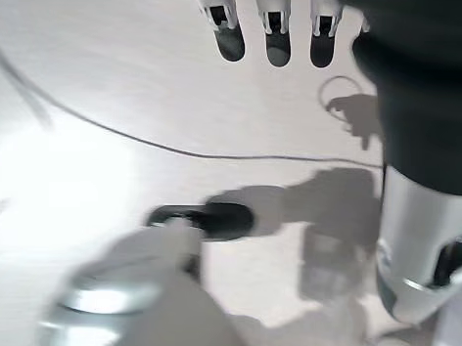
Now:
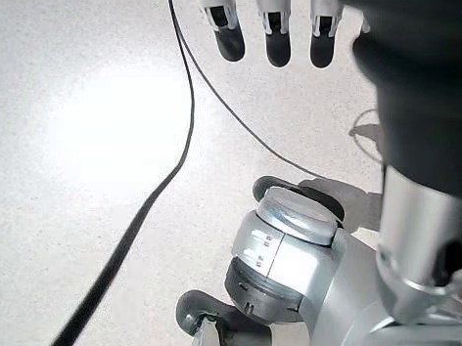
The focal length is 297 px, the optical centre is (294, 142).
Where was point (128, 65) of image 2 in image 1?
out of view
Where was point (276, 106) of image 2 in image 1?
[155, 125]
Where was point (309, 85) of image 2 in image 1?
[187, 93]
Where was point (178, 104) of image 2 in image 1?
[29, 155]
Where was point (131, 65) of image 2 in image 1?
out of view
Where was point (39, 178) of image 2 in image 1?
out of view
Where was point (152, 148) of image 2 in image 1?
[10, 215]
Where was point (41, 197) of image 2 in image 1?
out of view
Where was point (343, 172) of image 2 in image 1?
[249, 175]
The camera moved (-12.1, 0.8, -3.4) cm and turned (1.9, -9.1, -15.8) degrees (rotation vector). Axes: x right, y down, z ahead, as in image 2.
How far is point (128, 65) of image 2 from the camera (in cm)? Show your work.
Match in image 1: out of view, so can't triangulate
Depth by eye ≈ 62.3 cm
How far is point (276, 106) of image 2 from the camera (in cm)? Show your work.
Match in image 1: (155, 125)
Lens distortion: small
With the camera's turn undone = (155, 125) rotated by (-1.9, 9.1, 15.8) degrees = (217, 107)
Parallax in x = 217 - 276 = -59 px
Pixels from centre = 217 - 294 = -77 px
Depth = (focal length · move right - pixels from centre · move ahead) / parallax = (297 · (-12.1) - (-77) · (-3.4)) / (-59) = (-3593.7 - 261.8) / (-59) = -3855.5 / (-59) = 65.3 cm
